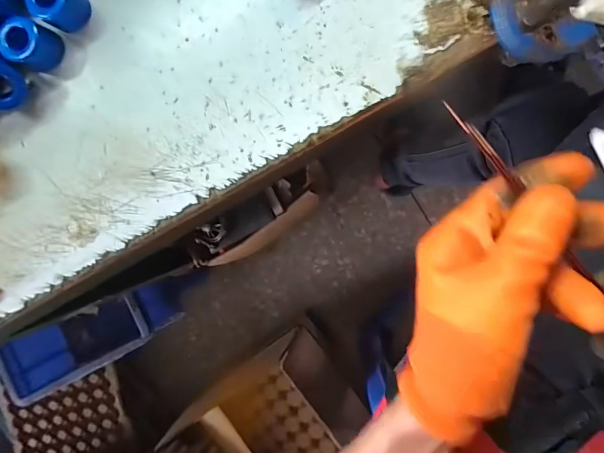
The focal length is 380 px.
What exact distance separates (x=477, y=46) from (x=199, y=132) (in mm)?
167

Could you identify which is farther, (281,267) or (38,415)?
(38,415)

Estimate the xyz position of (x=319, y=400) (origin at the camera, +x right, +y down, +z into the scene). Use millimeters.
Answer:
(39, 340, 790)

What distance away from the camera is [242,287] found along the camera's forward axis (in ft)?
3.278

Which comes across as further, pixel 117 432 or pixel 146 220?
pixel 117 432

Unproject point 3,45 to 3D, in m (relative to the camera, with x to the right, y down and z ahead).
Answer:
(-0.178, -0.110, 0.229)

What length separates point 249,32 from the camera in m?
0.213

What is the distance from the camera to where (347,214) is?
3.100ft

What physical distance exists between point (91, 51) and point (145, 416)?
40.91 inches

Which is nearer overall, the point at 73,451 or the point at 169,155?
the point at 169,155

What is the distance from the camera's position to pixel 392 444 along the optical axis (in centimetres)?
25.6

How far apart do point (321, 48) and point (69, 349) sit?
1025 mm

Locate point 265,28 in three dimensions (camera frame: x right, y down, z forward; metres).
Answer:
(-0.021, -0.116, 0.211)

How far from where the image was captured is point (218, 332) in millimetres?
1081

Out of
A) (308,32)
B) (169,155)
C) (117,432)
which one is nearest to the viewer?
(308,32)

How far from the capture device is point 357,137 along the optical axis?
0.887 meters

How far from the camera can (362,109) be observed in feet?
0.667

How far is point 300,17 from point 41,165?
187 mm

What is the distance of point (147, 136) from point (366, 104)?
134 millimetres

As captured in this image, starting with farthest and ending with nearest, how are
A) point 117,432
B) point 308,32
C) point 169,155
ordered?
point 117,432
point 169,155
point 308,32

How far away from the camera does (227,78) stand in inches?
8.57

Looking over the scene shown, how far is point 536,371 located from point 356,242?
0.622 m

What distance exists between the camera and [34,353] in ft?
2.882
